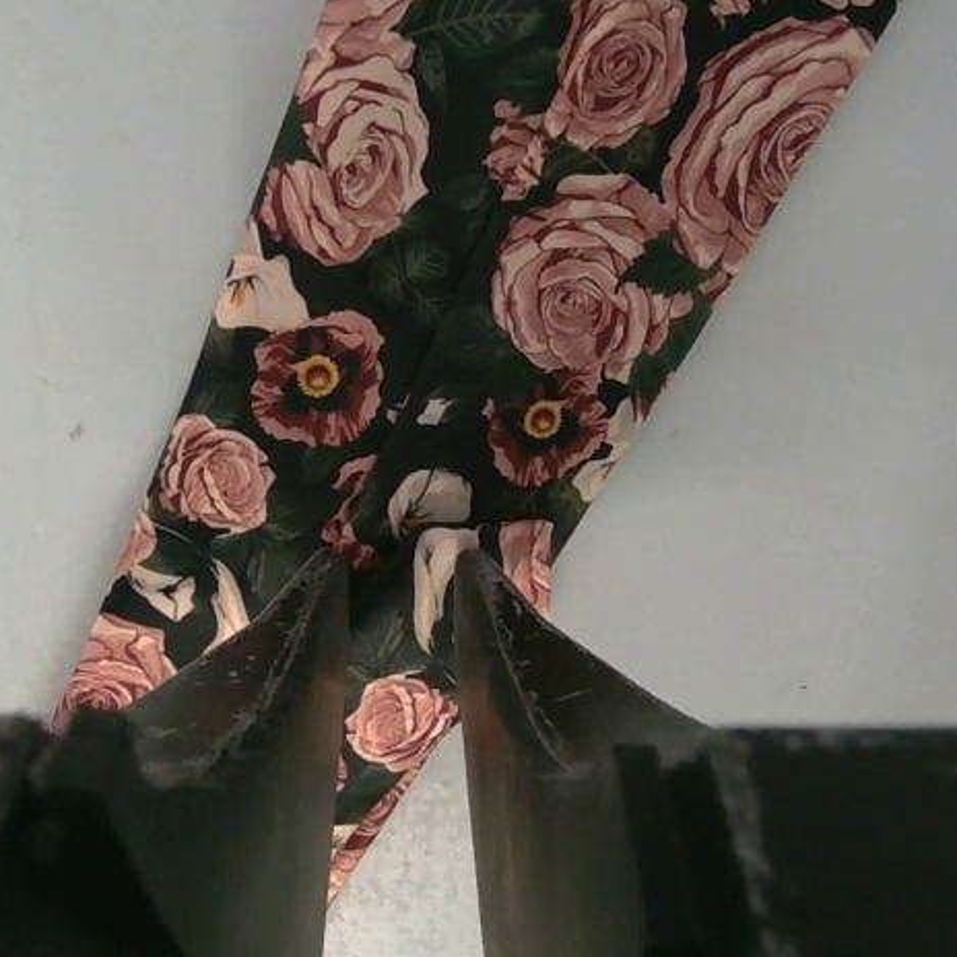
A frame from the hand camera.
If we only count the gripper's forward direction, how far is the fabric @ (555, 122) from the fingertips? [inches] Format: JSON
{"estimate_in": 1.5}
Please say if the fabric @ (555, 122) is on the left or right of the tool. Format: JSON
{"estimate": "right"}
